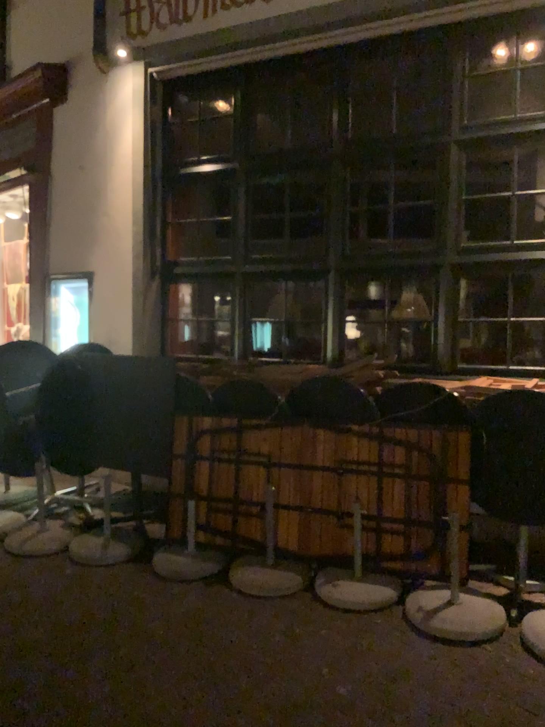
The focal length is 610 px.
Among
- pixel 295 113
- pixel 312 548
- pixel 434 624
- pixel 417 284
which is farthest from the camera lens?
pixel 295 113

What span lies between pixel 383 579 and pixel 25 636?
69.1 inches

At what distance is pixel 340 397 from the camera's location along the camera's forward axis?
3494mm

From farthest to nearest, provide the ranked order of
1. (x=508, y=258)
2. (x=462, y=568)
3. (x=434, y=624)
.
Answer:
(x=508, y=258) > (x=462, y=568) > (x=434, y=624)

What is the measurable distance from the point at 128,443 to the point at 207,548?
3.16ft

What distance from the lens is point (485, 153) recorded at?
4031 millimetres

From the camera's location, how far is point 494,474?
10.3 feet

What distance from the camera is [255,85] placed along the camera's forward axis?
478 centimetres

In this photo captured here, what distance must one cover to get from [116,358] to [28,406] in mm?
794

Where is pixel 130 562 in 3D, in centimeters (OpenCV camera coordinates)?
(-83, 121, 358)

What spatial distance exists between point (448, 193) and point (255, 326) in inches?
68.5

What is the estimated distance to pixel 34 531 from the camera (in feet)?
12.9

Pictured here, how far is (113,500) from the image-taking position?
12.5 feet

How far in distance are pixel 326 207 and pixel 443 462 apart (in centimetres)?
220

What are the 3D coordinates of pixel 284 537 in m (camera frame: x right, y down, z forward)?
(0.07, 1.03, 3.47)

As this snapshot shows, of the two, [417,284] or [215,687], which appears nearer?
[215,687]

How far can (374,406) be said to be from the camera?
3381mm

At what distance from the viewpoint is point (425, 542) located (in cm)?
319

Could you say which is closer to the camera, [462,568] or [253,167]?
[462,568]

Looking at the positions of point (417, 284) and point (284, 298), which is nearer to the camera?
point (417, 284)

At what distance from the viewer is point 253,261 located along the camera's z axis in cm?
483

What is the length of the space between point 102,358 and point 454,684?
293 centimetres

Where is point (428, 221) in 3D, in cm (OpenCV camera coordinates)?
(109, -92, 421)
